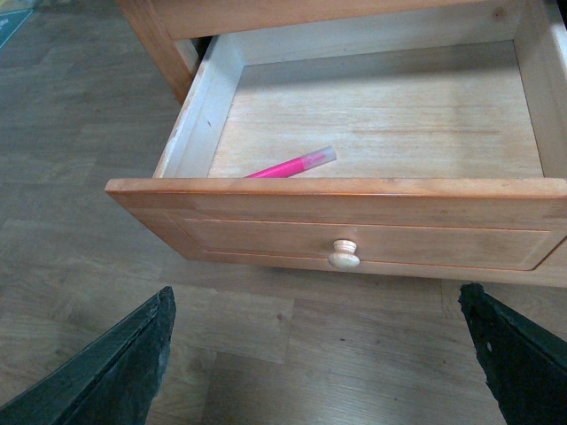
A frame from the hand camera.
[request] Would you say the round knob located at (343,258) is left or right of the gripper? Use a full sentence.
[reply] For alignment with the round knob located at (343,258), the direction of travel is right.
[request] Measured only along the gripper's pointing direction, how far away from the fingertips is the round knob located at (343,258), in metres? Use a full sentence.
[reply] The round knob located at (343,258) lies ahead of the gripper tips, along the gripper axis, by 0.144 metres.
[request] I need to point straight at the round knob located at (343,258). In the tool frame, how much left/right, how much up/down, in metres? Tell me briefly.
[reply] Shift 0.037 metres to the right and 0.095 metres down.
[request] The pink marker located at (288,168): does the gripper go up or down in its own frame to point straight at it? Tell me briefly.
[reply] It's down in the gripper's frame.
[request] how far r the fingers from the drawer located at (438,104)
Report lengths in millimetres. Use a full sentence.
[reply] The distance separating the drawer located at (438,104) from the fingertips is 353 millimetres.
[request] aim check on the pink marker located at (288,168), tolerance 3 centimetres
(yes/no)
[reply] no
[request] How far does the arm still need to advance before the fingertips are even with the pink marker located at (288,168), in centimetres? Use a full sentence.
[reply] The forward offset of the pink marker located at (288,168) from the gripper's fingertips along the gripper's axis is 26.7 centimetres.
